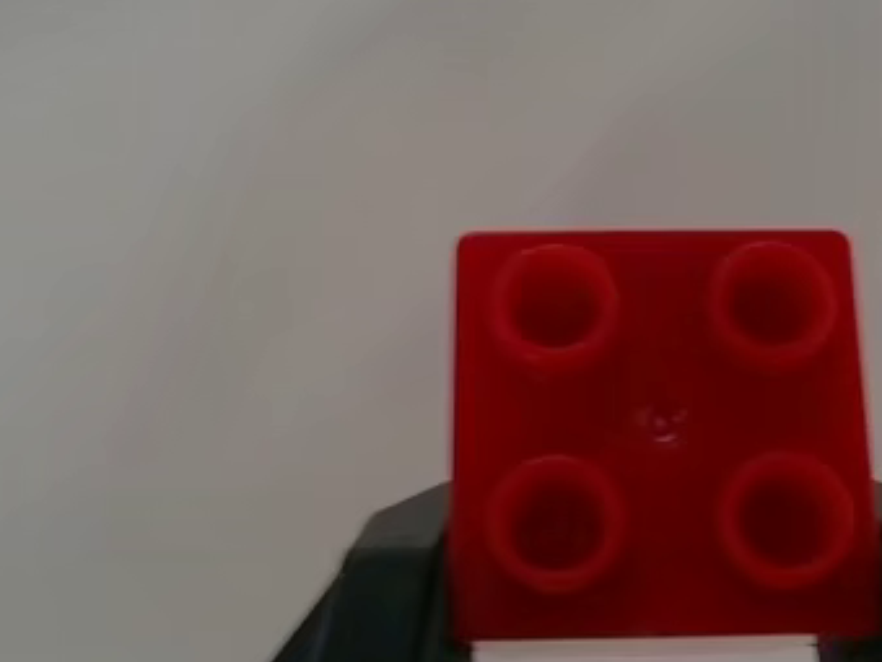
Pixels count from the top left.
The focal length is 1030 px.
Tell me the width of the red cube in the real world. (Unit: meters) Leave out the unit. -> 0.031
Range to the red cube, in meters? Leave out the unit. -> 0.077
